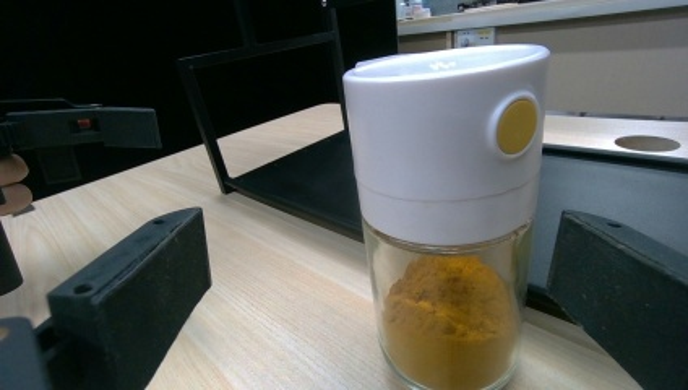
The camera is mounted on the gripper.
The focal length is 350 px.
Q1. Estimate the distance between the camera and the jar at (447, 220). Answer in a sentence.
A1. The jar at (447, 220) sits 105 mm from the camera.

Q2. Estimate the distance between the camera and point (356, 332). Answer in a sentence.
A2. Point (356, 332) sits 193 mm from the camera.

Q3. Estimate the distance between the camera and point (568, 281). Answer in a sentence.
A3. Point (568, 281) sits 86 mm from the camera.

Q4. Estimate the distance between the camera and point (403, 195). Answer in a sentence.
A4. Point (403, 195) sits 107 mm from the camera.

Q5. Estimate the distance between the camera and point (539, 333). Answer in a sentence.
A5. Point (539, 333) sits 174 mm from the camera.

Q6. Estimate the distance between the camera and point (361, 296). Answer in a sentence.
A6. Point (361, 296) sits 217 mm from the camera.

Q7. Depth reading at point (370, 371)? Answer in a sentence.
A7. The distance from the camera to point (370, 371) is 170 mm.

